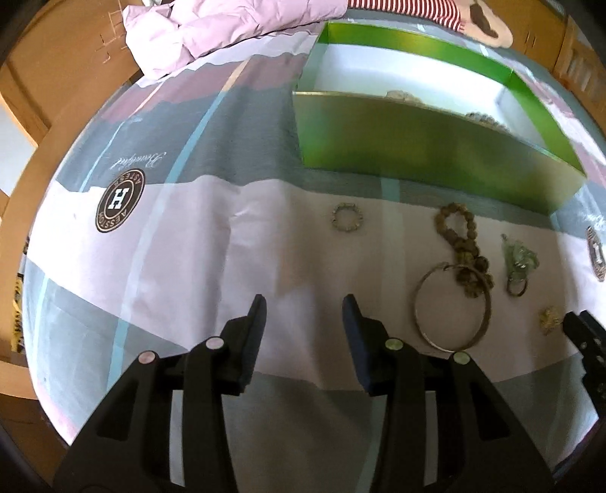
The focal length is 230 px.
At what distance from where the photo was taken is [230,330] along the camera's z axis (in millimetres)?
88

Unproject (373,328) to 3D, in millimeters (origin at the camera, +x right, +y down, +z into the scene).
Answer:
(28, 35, 85)

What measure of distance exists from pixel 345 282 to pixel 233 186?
114mm

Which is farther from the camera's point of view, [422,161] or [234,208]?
[234,208]

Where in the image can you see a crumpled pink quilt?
(227,27)

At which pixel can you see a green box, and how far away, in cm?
[424, 151], 13.7 cm

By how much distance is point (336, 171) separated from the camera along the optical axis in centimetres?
17.8

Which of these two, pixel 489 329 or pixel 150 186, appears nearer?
pixel 489 329

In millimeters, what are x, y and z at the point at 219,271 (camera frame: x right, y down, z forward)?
(-57, 21, 151)

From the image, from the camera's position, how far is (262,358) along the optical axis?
4.98 inches

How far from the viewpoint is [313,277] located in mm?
145

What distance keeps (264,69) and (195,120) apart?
133 mm

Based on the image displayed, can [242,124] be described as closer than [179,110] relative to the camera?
Yes

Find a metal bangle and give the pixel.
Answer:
[450,307]

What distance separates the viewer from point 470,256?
5.12 inches

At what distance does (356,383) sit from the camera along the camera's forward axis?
4.56 inches

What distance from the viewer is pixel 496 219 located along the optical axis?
14.8 cm

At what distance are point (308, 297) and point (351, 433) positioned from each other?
0.09 meters

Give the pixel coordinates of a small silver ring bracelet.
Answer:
[347, 218]

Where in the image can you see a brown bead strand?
(464, 248)

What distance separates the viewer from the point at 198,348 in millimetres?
72

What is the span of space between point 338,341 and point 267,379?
0.160ft
